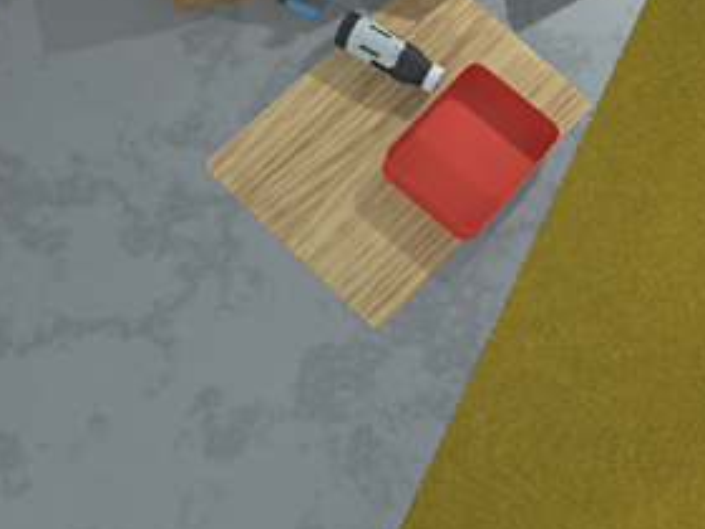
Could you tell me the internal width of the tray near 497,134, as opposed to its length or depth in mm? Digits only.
128

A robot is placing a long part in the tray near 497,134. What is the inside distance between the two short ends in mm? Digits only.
162

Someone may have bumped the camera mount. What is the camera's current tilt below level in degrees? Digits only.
75

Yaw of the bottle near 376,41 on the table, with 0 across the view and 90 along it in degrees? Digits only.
31

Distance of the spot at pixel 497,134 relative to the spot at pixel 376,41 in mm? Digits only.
170

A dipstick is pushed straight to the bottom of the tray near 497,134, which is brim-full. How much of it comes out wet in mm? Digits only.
31

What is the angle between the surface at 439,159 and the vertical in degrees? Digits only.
90

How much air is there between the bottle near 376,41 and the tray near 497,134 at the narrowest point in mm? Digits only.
10

